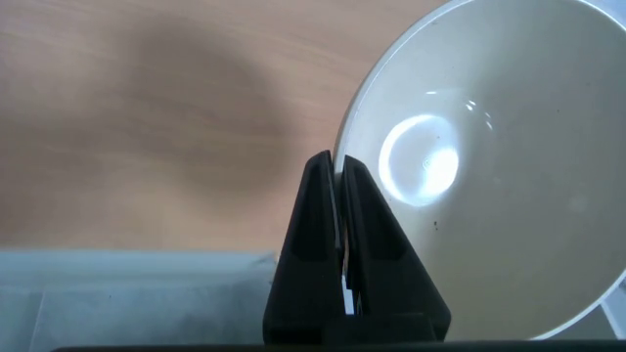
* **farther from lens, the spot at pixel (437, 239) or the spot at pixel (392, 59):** spot at pixel (437, 239)
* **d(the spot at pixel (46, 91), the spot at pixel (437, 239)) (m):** 0.243
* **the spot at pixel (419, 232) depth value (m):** 0.170
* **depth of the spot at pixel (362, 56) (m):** 0.361
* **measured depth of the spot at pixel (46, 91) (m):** 0.189
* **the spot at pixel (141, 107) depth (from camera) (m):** 0.213
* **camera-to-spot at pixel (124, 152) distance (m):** 0.196
